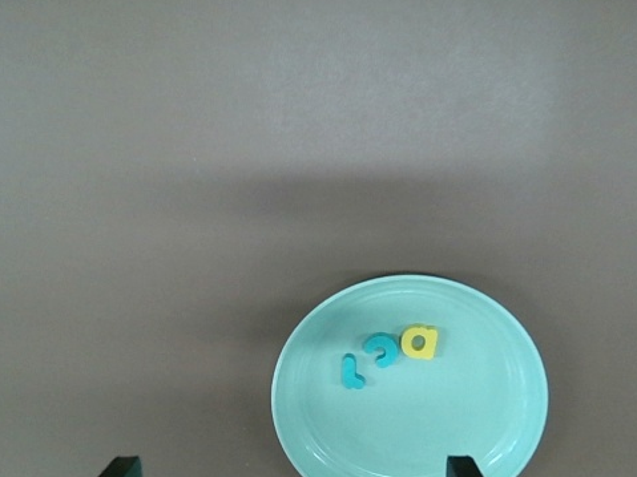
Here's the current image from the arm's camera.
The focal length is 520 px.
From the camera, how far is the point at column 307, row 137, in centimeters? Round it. 36 centimeters
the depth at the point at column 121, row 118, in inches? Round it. 15 inches
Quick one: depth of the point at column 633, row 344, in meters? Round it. 0.37 meters
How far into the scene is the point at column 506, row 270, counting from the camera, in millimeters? 364 millimeters
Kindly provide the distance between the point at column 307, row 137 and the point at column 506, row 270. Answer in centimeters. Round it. 17 centimeters
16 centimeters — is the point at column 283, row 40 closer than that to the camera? No
